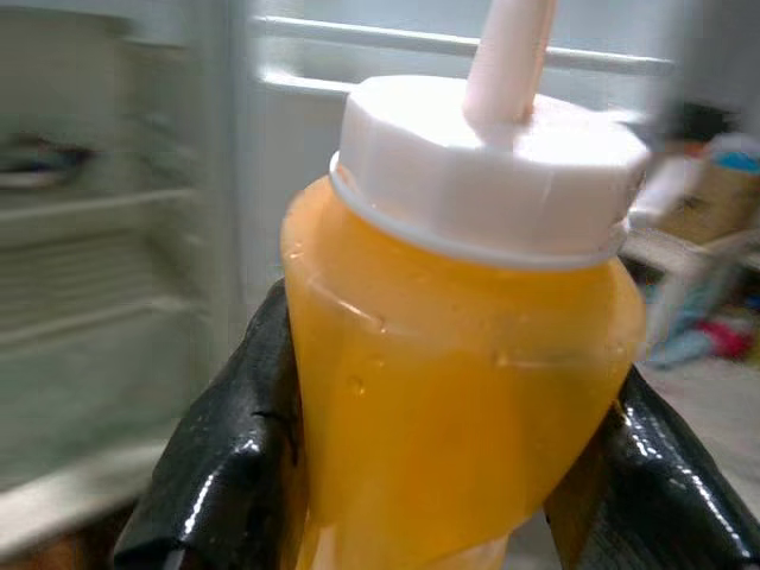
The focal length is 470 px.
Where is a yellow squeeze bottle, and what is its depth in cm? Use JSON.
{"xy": [412, 264], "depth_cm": 5.9}
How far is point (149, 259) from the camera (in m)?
0.80
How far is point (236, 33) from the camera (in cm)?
39.0
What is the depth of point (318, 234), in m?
0.06
